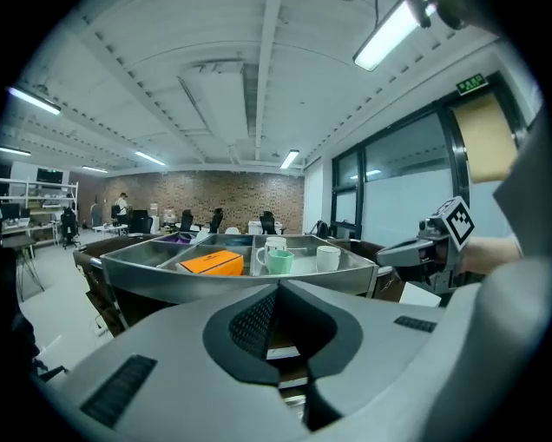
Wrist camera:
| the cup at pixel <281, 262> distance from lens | 33.4 centimeters. |
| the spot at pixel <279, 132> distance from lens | 249.8 centimeters. |
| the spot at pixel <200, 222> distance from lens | 380.8 centimeters. |
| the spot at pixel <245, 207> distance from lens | 405.5 centimeters. |
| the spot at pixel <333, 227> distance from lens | 325.3 centimeters. |
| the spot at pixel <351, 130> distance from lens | 185.3 centimeters. |
